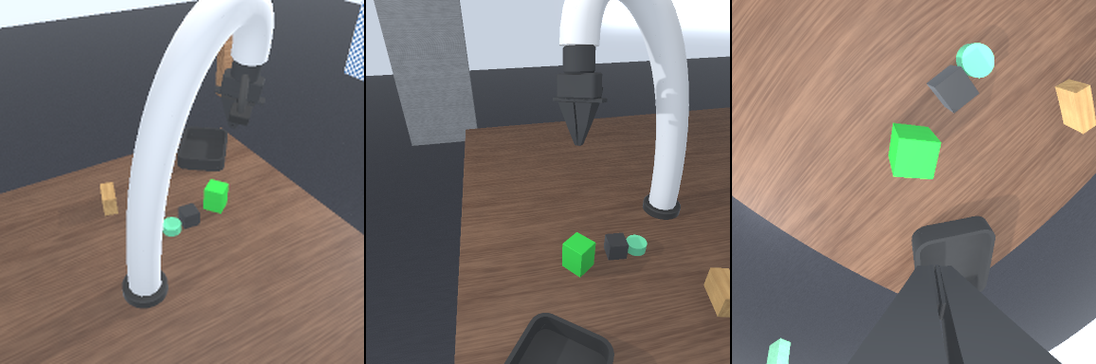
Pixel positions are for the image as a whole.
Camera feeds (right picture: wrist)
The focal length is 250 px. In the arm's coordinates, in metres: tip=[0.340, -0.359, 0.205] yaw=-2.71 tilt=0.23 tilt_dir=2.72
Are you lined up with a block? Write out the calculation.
Block: at (914, 151)
Going straight down, the gripper lands at: (883, 114)
Offset right in the image ≈ 0.029 m
Offset up in the image ≈ -0.026 m
Image right, in the arm's axes = (cos(yaw), sin(yaw)) = (cos(-2.71), sin(-2.71)) = (-0.908, -0.418)
Image up, in the arm's axes = (-sin(yaw), cos(yaw)) = (0.418, -0.908)
Move = offset right × image right + offset up × image up = 0.029 × (-0.908, -0.418) + (-0.026) × (0.418, -0.908) = (-0.037, 0.011) m
New position = tip + move = (0.340, -0.359) + (-0.037, 0.011) = (0.303, -0.348) m
Distance to move = √((-0.037)² + 0.011²) = 0.039 m
Lined up (within 0.02 m)? 0.039 ≥ 0.02, so no
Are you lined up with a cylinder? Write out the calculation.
Cylinder: at (976, 59)
Going straight down, the gripper lands at: (883, 114)
Offset right in the image ≈ 0.107 m
Offset up in the image ≈ 0.076 m
Image right, in the arm's axes = (cos(yaw), sin(yaw)) = (cos(-2.71), sin(-2.71)) = (-0.908, -0.418)
Image up, in the arm's axes = (-sin(yaw), cos(yaw)) = (0.418, -0.908)
Move = offset right × image right + offset up × image up = 0.107 × (-0.908, -0.418) + 0.076 × (0.418, -0.908) = (-0.065, -0.114) m
New position = tip + move = (0.340, -0.359) + (-0.065, -0.114) = (0.275, -0.473) m
Distance to move = √((-0.065)² + (-0.114)²) = 0.131 m
Lined up (within 0.02 m)? 0.131 ≥ 0.02, so no
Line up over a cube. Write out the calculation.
Cube: at (953, 88)
Going straight down, the gripper lands at: (883, 114)
Offset right in the image ≈ 0.074 m
Offset up in the image ≈ 0.041 m
Image right, in the arm's axes = (cos(yaw), sin(yaw)) = (cos(-2.71), sin(-2.71)) = (-0.908, -0.418)
Image up, in the arm's axes = (-sin(yaw), cos(yaw)) = (0.418, -0.908)
Move = offset right × image right + offset up × image up = 0.074 × (-0.908, -0.418) + 0.041 × (0.418, -0.908) = (-0.050, -0.068) m
New position = tip + move = (0.340, -0.359) + (-0.050, -0.068) = (0.290, -0.427) m
Distance to move = √((-0.050)² + (-0.068)²) = 0.084 m
Lined up already (within 0.02 m)? 0.084 ≥ 0.02, so no
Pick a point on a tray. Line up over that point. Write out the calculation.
Tray: at (960, 251)
Going straight down, the gripper lands at: (883, 114)
Offset right in the image ≈ 0.139 m
Offset up in the image ≈ -0.243 m
Image right, in the arm's axes = (cos(yaw), sin(yaw)) = (cos(-2.71), sin(-2.71)) = (-0.908, -0.418)
Image up, in the arm's axes = (-sin(yaw), cos(yaw)) = (0.418, -0.908)
Move = offset right × image right + offset up × image up = 0.139 × (-0.908, -0.418) + (-0.243) × (0.418, -0.908) = (-0.228, 0.163) m
New position = tip + move = (0.340, -0.359) + (-0.228, 0.163) = (0.112, -0.196) m
Distance to move = √((-0.228)² + 0.163²) = 0.280 m
Lined up already (within 0.02 m)? 0.280 ≥ 0.02, so no
